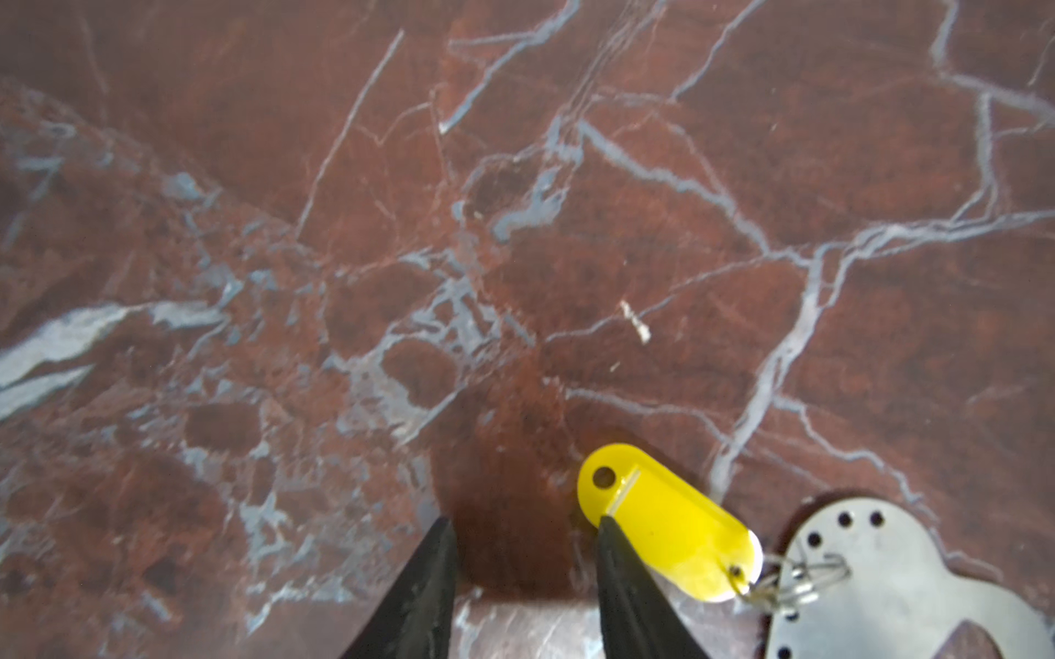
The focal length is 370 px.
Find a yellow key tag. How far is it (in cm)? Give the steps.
Position in the image: (690, 541)
Edges: (583, 463), (749, 583)
Span in pixels = √((749 - 583)² + (583 - 463)²) = 205 px
Real span ≈ 5.1 cm
Distance from the camera = focal length · real span / span in pixels = 370 · 5.1 / 205 = 9.2 cm
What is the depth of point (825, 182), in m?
0.101
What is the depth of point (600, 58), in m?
0.102
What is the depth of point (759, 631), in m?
0.098
